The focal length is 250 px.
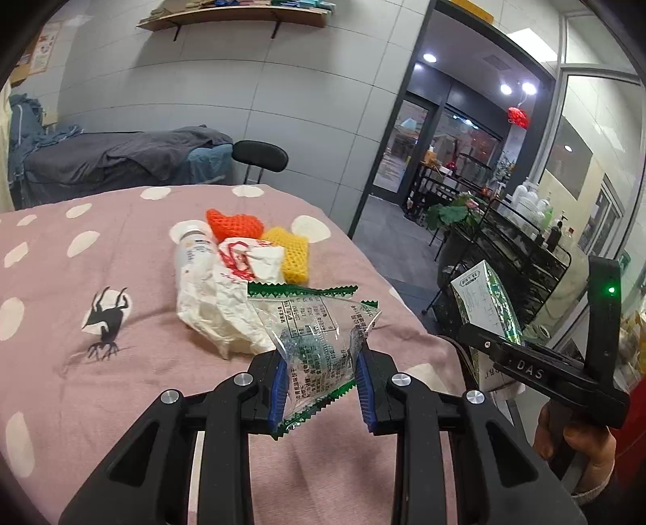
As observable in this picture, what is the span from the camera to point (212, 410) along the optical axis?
62mm

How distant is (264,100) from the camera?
1.070m

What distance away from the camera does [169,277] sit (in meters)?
0.259

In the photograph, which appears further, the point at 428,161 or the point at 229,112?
the point at 428,161

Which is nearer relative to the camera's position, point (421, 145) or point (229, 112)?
point (229, 112)

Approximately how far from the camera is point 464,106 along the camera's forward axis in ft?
10.427

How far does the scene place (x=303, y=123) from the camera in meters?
1.142

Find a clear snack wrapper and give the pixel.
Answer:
(315, 335)

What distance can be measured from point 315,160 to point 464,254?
1018mm

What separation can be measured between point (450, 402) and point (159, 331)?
23.5 cm

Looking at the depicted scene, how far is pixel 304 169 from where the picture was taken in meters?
1.284

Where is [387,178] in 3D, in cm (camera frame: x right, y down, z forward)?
(116.4, -169.6, 420.8)

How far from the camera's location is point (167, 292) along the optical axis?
0.788ft

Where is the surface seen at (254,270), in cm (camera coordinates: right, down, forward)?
(-6.8, -0.1, 23.8)

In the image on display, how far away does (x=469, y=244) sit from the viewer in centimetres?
126.9

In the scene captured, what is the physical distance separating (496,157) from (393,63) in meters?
4.159

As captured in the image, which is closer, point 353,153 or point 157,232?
point 157,232

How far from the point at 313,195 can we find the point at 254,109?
61.0 cm
